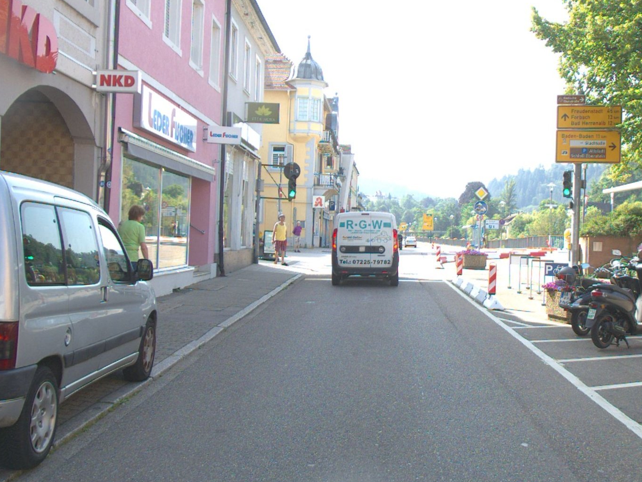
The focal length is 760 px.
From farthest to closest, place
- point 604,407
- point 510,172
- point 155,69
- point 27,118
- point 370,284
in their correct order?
point 510,172
point 370,284
point 155,69
point 27,118
point 604,407

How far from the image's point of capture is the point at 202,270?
64.7ft

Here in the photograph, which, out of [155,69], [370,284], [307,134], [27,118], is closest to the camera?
[27,118]

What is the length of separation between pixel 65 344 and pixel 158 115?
943 centimetres

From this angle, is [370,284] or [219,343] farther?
[370,284]

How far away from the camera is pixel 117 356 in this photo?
643 centimetres

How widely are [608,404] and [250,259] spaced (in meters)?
19.8

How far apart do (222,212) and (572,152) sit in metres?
12.7

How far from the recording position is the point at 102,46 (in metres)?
11.6

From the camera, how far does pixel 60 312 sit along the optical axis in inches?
181

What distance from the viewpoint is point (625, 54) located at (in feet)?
72.8

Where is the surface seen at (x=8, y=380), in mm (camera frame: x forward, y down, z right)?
(4437, 751, -1760)

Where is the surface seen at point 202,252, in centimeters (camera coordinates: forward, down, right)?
(1974, 26, -302)

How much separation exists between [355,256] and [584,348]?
9721 millimetres

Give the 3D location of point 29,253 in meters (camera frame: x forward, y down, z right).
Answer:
(4.93, 0.08, -1.83)

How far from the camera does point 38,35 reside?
29.3 ft

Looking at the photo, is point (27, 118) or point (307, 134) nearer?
point (27, 118)

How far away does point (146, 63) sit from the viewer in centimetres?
1375

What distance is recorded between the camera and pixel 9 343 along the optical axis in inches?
176

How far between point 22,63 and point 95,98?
262 centimetres

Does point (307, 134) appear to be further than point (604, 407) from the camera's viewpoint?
Yes

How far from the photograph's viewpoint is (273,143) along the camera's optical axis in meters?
52.9

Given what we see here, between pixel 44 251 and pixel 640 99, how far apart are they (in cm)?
1818
